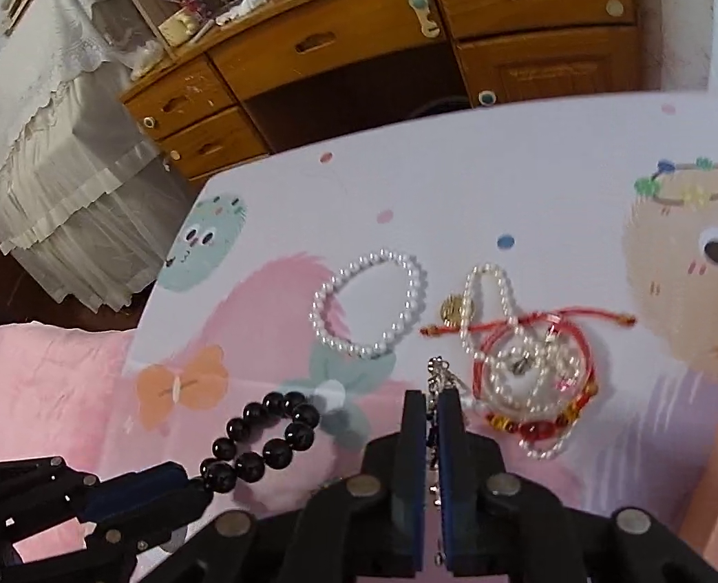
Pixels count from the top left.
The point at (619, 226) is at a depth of 21 cm.
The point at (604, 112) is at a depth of 26 cm.
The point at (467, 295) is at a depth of 22 cm.
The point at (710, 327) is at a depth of 15 cm.
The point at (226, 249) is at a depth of 36 cm.
